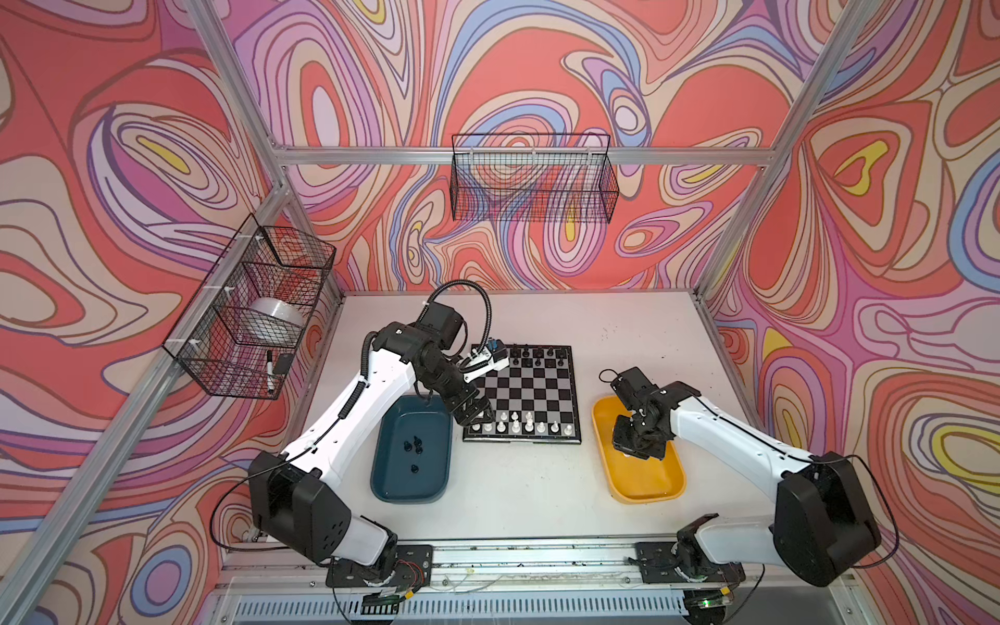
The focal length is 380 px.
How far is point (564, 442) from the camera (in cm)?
91.0
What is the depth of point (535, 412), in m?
0.95
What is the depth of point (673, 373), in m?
1.05
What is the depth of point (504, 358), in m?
0.70
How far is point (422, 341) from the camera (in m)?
0.54
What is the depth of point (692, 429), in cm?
57.2
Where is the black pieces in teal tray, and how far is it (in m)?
(418, 446), 0.892 m
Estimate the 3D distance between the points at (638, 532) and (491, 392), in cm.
44.7
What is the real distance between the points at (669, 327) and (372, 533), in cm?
95.8
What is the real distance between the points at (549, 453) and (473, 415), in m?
0.33
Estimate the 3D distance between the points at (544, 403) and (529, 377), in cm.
8.3
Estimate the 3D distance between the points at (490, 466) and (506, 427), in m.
0.10
